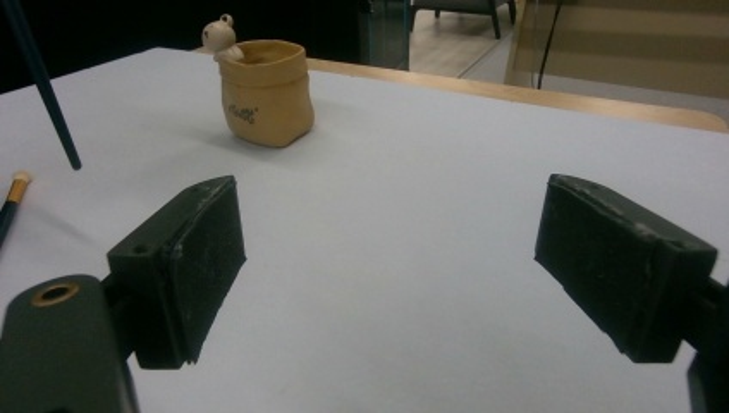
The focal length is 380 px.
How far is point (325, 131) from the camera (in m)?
0.368
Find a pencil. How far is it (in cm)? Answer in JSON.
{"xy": [21, 178], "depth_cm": 31.3}
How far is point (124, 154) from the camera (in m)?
0.353
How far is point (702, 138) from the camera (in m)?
0.322
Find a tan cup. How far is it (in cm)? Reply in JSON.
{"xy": [267, 100], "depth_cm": 31.6}
